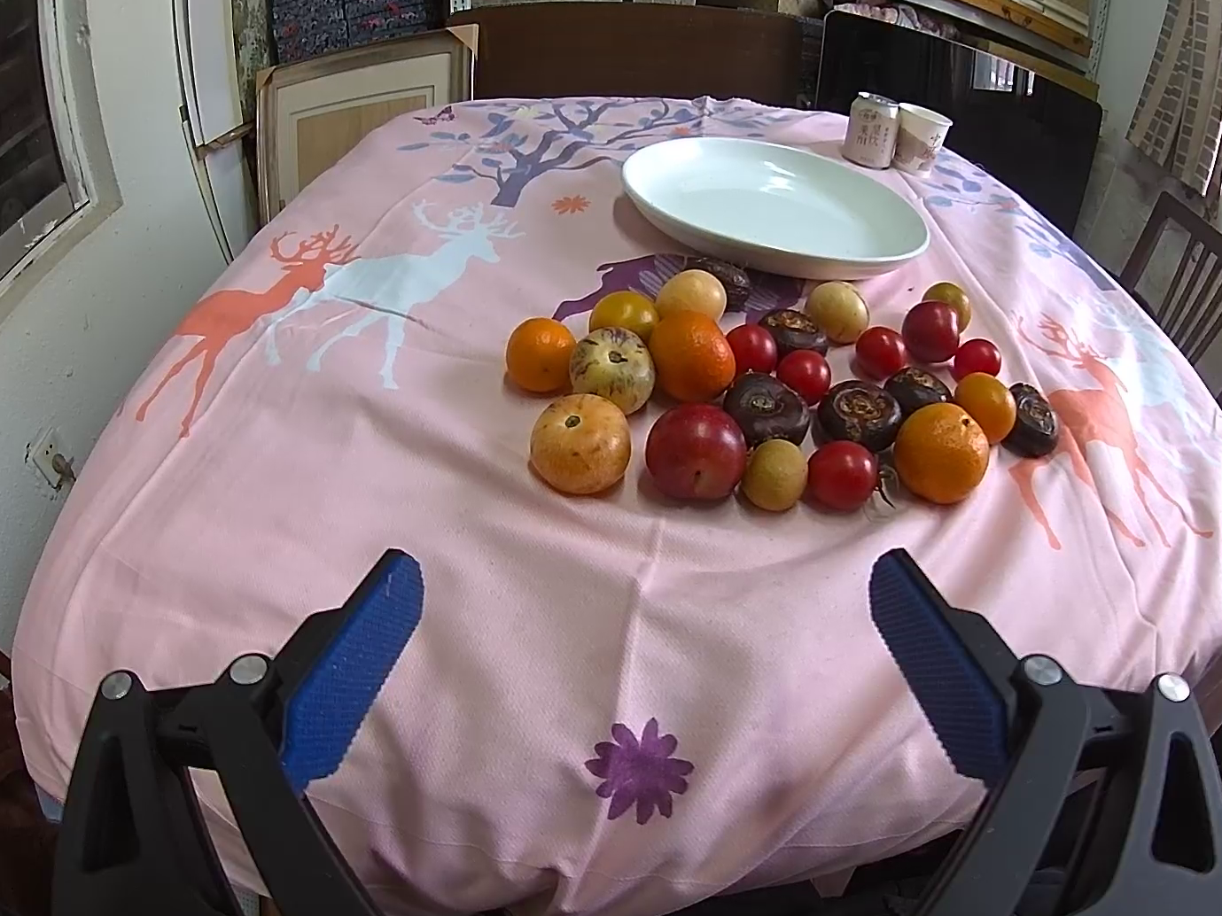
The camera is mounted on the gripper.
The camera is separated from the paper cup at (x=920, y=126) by fifty-six centimetres.
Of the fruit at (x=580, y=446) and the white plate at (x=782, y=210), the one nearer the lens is the fruit.
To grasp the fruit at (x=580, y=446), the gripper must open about four centimetres.
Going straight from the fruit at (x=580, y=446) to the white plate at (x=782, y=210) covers thirty-three centimetres.
